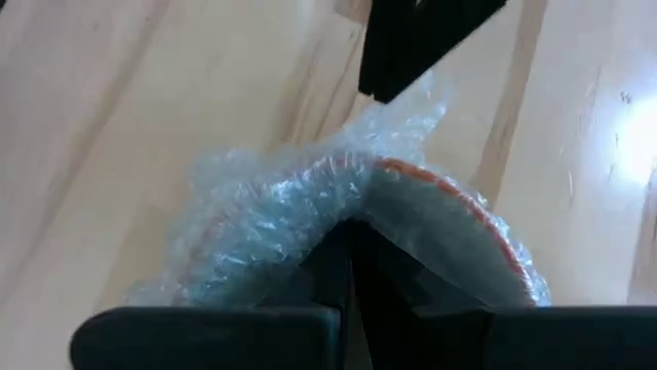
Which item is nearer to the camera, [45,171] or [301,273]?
[301,273]

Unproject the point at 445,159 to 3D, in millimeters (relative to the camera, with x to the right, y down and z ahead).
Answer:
(47, -11, 136)

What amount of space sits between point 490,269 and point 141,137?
128 millimetres

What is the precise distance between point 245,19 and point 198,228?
8.2 cm

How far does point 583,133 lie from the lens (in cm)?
14.3

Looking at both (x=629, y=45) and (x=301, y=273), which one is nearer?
(x=301, y=273)

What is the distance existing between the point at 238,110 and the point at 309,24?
0.145 feet

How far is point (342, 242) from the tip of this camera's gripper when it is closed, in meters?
0.021

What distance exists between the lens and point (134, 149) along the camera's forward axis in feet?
0.404

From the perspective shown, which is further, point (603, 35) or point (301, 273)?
point (603, 35)

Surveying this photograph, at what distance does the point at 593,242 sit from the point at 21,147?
0.229 m

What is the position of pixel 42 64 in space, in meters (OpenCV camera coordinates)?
(-0.104, -0.044, 0.120)

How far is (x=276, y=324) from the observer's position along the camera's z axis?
0.035 metres

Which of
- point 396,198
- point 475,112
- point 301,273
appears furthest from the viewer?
point 475,112

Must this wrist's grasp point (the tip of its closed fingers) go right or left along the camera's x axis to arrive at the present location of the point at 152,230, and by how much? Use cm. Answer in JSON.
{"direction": "left", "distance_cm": 7.6}

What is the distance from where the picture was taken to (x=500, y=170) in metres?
0.138

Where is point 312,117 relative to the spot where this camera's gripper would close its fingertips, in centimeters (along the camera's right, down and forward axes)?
(-1.7, -4.5, 2.1)

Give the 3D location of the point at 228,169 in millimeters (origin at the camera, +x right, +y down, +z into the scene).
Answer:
(-38, -6, 125)

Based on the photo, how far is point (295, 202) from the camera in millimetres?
101

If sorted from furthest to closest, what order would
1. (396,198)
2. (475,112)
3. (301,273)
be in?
(475,112) → (396,198) → (301,273)

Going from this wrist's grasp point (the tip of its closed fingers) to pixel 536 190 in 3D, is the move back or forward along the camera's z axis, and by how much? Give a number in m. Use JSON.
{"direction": "forward", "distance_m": 0.031}

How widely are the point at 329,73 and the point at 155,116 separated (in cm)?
6.8

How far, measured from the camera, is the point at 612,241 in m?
0.143

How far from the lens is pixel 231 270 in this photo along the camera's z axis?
0.104 m

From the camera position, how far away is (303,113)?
0.428ft

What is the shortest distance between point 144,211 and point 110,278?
0.027m

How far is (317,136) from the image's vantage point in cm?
13.0
